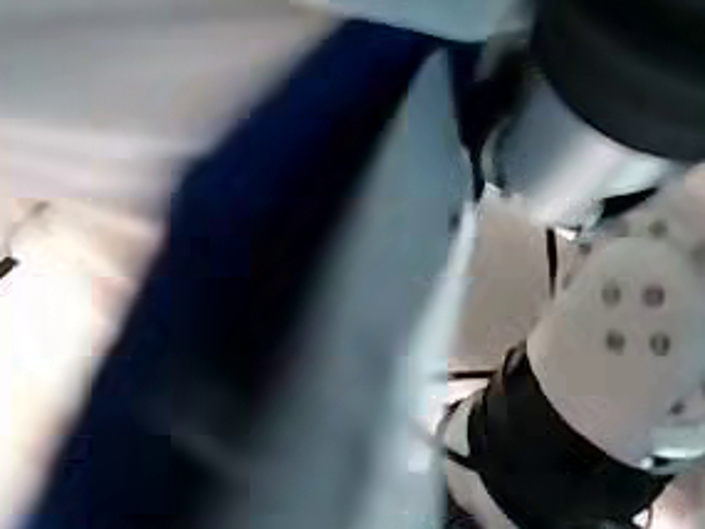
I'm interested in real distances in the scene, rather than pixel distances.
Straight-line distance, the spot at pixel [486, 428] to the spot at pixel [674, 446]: 0.06 meters.
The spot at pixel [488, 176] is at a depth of 0.10 meters.
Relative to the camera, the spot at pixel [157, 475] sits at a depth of 0.07 meters.
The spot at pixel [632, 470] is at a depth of 0.23 meters.
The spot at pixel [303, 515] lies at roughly 0.08 meters from the camera.
